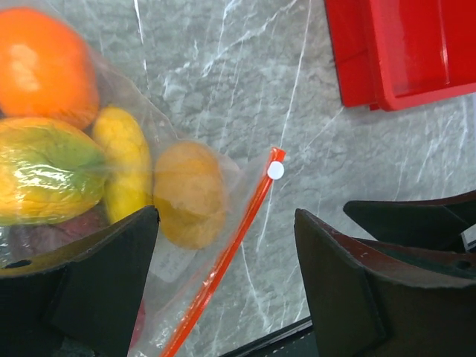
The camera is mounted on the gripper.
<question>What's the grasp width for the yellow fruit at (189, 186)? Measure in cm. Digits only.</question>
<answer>6</answer>
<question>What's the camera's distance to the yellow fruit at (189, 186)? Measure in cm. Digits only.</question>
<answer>23</answer>
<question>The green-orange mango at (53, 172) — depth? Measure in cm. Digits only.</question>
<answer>15</answer>
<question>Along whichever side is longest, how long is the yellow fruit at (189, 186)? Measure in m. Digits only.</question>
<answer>0.09</answer>
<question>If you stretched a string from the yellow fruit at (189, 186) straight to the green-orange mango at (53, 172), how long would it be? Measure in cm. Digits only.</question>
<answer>9</answer>
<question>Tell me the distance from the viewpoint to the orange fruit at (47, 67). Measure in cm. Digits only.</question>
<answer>17</answer>
